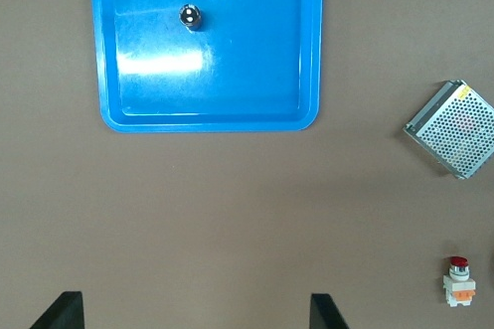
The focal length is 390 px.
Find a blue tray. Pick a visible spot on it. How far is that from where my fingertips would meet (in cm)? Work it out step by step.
Where the fingertips would meet: at (196, 314), depth ≈ 16.4 cm
Blue tray: at (241, 73), depth ≈ 59.8 cm
Forward = object depth - fingertip depth = 59.8 - 16.4 = 43.4 cm
Right of the fingertips ≈ 4.2 cm
Down from the fingertips ≈ -21.2 cm
Straight-line distance = √(forward² + right² + down²) = √(43.4² + 4.2² + (-21.2)²) = 48.5 cm
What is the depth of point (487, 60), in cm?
57.8
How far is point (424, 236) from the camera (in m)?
0.642
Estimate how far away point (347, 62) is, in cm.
58.8
